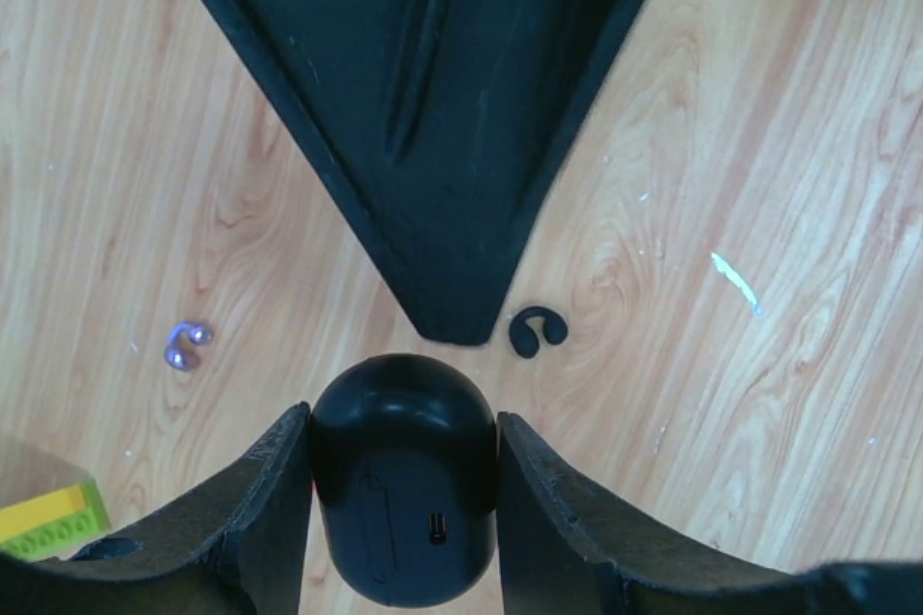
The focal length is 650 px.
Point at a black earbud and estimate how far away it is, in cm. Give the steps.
Pixel: (522, 338)
Edges: (510, 342), (561, 316)
Size in pixels = √((561 − 510)² + (342 − 316)²) = 57 px
Physical size ≈ 2.7 cm
Depth = focal length × physical size ÷ size in pixels = 650 × 2.7 ÷ 57 = 30.8 cm
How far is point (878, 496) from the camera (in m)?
0.275
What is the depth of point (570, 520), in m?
0.087
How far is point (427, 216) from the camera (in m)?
0.098
